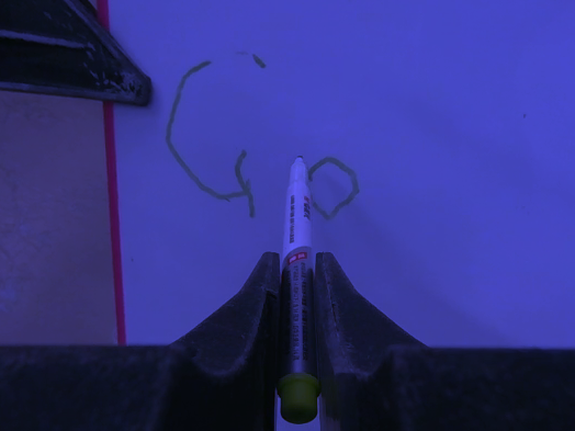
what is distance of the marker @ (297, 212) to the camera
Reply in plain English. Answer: Close to 17.6 centimetres.
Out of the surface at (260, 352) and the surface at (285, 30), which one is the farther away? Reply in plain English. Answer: It would be the surface at (285, 30).
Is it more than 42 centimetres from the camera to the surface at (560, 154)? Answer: no
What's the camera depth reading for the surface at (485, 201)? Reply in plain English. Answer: It's 23.2 centimetres away.
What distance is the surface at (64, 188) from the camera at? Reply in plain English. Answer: The surface at (64, 188) sits about 45.4 centimetres away.
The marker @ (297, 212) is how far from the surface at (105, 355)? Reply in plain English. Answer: Best guess: 14.3 centimetres.
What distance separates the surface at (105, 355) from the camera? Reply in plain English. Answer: Its depth is about 3.4 centimetres.
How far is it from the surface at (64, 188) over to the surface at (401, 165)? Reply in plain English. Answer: Just about 34.6 centimetres.
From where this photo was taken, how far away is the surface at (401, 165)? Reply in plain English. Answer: Looks like 23.4 centimetres.
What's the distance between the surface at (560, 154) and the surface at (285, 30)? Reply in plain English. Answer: Looks like 14.0 centimetres.
